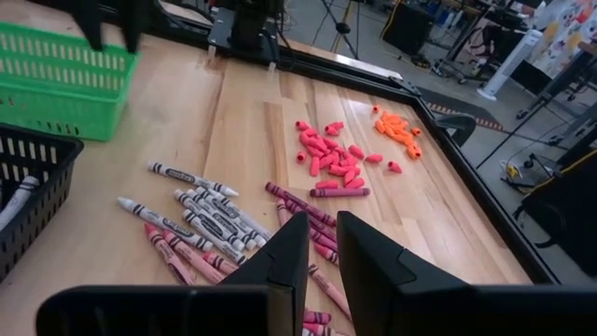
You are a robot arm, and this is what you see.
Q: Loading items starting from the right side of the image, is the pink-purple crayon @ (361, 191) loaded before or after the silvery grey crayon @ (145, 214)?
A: before
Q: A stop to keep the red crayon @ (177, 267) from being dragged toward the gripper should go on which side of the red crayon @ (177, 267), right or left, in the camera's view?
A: right
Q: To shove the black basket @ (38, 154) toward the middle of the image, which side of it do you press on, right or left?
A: left
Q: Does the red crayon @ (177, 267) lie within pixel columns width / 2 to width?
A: no
